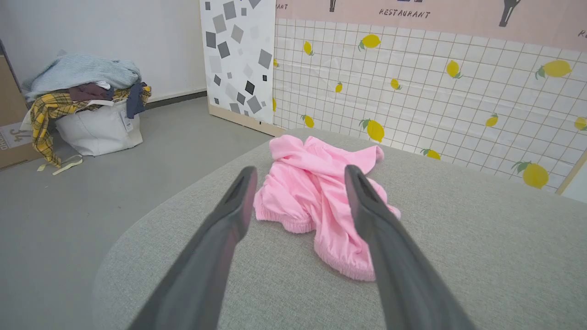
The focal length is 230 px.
The camera is separated from the garment at <317, 192> by 275 millimeters.
When the spot at pixel <172, 81> and the spot at pixel <242, 202> are compared by distance to the camera, the closer is the spot at pixel <242, 202>.
From the camera, the spot at pixel <339, 126> is more distant than the spot at pixel <152, 230> by 805 millimeters.
Judging by eye, the spot at pixel <284, 218> is 283 millimeters from the camera.
Relative to the camera, the spot at pixel <157, 41> sits at a depth of 1519 millimeters.
Relative to the camera, the spot at pixel <271, 25> sits at a depth of 1076 millimeters.
